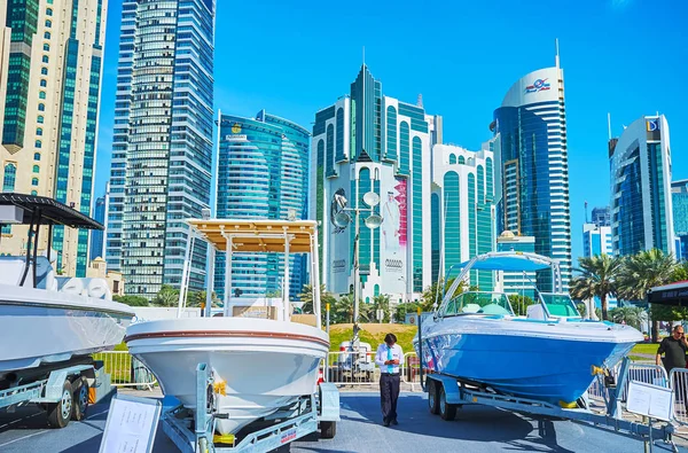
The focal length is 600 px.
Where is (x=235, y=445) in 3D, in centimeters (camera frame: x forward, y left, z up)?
(608, 109, -221)

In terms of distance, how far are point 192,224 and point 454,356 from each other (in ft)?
14.3

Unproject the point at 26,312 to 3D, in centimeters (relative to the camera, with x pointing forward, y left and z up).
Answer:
(671, 353, -96)

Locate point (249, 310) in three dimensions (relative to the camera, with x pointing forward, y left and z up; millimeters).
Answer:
(8219, 1289, -1140)

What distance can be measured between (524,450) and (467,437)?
3.10 ft

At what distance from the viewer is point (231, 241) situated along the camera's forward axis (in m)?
8.52

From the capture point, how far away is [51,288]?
368 inches

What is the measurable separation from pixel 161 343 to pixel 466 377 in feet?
16.7

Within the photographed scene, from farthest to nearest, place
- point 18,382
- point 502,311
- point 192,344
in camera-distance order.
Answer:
point 502,311
point 18,382
point 192,344

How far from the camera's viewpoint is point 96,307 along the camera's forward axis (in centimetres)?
924

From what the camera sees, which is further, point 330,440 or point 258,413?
point 330,440

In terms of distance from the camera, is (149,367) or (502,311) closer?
(149,367)

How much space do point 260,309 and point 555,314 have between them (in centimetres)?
413

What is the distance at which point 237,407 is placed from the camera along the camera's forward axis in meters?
5.93

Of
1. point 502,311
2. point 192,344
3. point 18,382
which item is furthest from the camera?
point 502,311

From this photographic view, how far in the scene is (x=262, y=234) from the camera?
853cm

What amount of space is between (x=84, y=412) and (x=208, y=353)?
16.3ft

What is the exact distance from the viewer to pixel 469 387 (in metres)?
9.76

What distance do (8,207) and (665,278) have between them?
44.2 m

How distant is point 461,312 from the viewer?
9.41m

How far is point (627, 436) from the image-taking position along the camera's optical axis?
8.22 meters

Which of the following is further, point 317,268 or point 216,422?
point 317,268

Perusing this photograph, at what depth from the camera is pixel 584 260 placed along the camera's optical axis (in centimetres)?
4744
